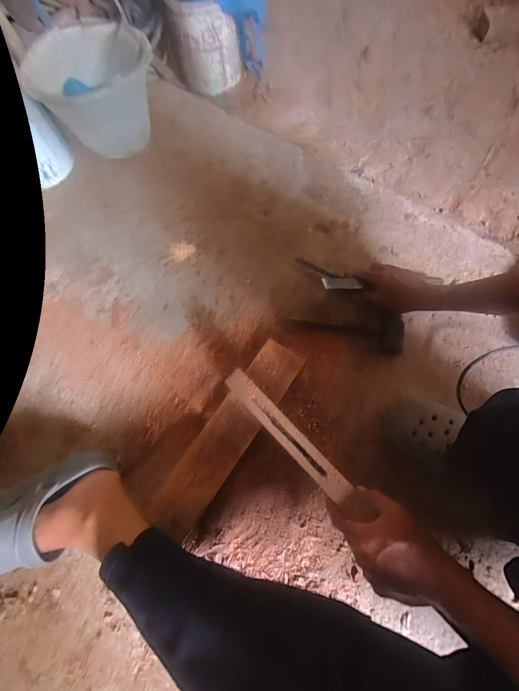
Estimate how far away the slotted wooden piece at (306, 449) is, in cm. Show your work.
Edges: (229, 377), (371, 520)
Physical span ≈ 27.8 cm
Span in the image = √((371 - 229)² + (520 - 377)²) = 202 px
Focal length ≈ 290 px
Distance from the camera = focal length · physical span / span in the image = 290 · 27.8 / 202 = 39.9 cm
